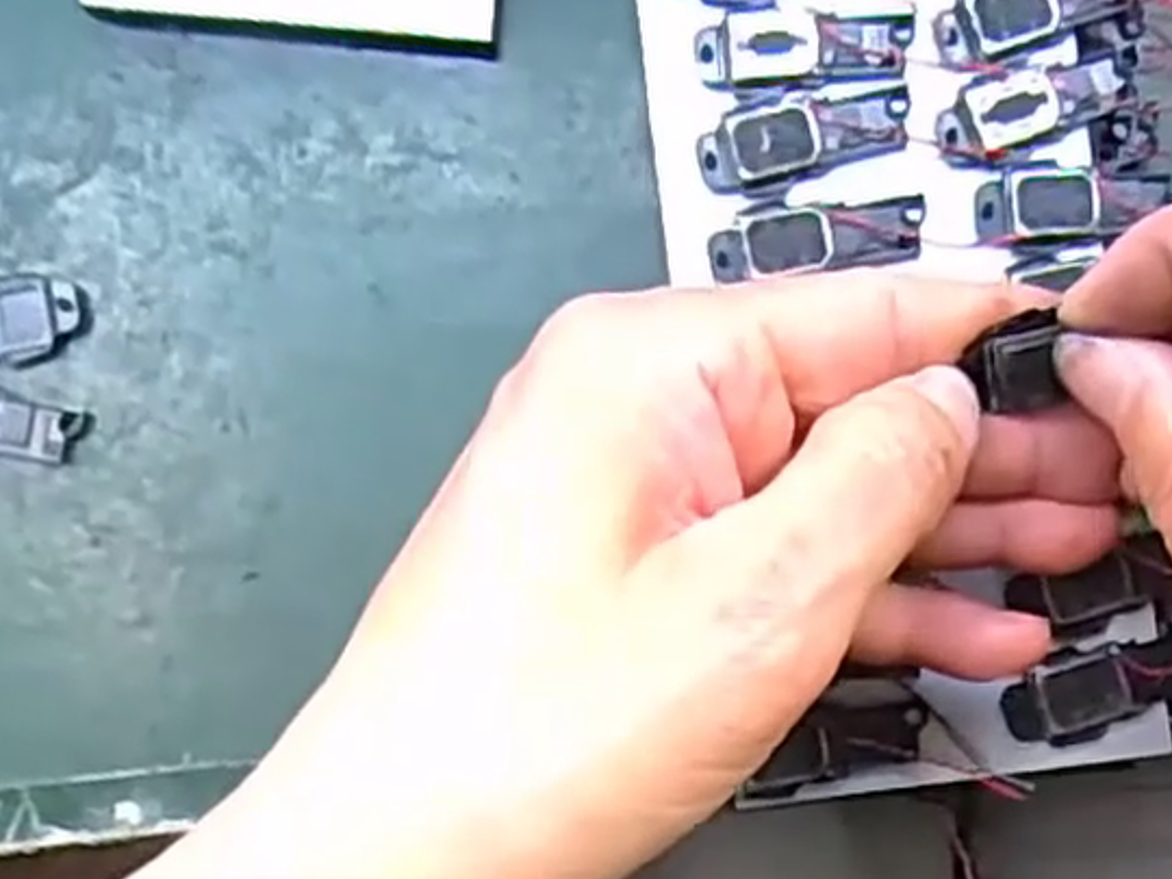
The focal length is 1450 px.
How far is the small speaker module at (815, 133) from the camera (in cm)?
26.8
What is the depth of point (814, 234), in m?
0.265
